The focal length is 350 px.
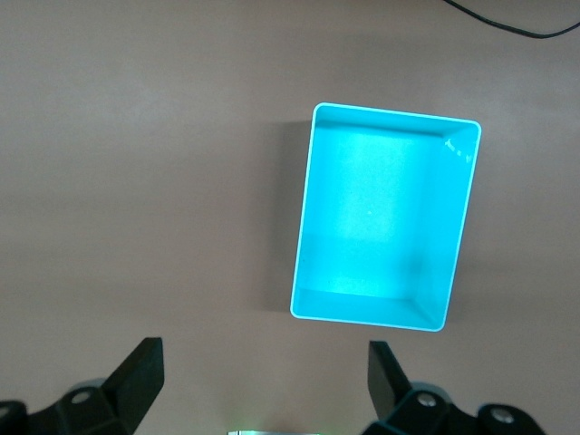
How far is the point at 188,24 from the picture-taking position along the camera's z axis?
56.7cm

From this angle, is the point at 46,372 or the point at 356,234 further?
the point at 46,372

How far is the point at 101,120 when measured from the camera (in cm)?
59.0

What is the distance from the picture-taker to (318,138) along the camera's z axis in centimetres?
59.7

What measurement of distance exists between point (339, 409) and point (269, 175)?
1.536 ft

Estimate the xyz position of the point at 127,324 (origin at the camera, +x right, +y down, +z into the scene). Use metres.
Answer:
(-0.307, 0.197, 0.648)

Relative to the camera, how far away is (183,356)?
0.658 meters

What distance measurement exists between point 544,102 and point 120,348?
873mm

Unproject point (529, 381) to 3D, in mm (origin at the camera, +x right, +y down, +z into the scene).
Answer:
(456, 311, 666)

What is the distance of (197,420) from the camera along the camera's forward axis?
2.230 ft

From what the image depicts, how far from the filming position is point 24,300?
0.640m

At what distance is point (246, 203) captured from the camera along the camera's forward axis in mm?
613

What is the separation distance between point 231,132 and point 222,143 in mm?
24

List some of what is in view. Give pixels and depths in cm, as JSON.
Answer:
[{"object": "cyan bin", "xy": [381, 207], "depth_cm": 61.5}]

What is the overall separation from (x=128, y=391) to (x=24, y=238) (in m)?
0.660

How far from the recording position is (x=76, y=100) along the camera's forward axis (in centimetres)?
58.5

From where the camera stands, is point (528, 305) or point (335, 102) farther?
point (528, 305)
